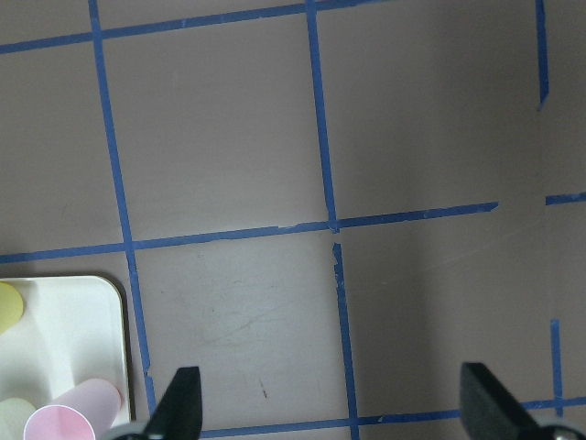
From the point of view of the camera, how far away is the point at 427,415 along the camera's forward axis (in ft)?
1.648

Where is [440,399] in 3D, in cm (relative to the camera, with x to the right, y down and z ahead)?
(17.1, 20.9, 50.0)

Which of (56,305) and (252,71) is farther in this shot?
(56,305)

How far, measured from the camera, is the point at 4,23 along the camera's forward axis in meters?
0.474

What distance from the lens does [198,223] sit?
1.604 ft

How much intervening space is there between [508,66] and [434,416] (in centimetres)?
40.7

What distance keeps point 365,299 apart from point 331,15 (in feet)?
1.043

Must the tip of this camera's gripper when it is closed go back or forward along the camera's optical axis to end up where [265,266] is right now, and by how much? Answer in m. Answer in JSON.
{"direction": "forward", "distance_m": 0.331}

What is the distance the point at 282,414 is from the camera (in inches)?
20.03

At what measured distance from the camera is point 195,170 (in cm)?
48.3

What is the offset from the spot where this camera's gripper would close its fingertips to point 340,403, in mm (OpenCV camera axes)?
(41, 159, 344)

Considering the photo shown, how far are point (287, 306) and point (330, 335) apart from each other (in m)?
0.061

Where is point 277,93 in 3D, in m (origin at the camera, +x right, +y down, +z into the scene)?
(-0.019, -0.142, 0.471)

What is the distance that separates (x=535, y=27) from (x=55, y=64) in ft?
1.737

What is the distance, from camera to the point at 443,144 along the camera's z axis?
1.543ft

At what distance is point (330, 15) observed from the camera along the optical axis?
461 millimetres

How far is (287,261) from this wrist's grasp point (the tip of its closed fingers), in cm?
33.0

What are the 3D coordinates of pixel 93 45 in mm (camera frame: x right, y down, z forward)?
(-225, -197, 473)

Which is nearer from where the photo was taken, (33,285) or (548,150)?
(548,150)

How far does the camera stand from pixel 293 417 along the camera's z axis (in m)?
0.509

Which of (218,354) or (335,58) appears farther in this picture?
(218,354)

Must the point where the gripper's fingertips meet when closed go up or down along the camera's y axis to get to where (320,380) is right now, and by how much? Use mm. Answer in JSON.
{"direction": "down", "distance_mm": 131}

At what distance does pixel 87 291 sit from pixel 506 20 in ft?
1.836

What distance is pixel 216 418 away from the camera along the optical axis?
1.681 ft

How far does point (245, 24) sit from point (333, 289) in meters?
0.311
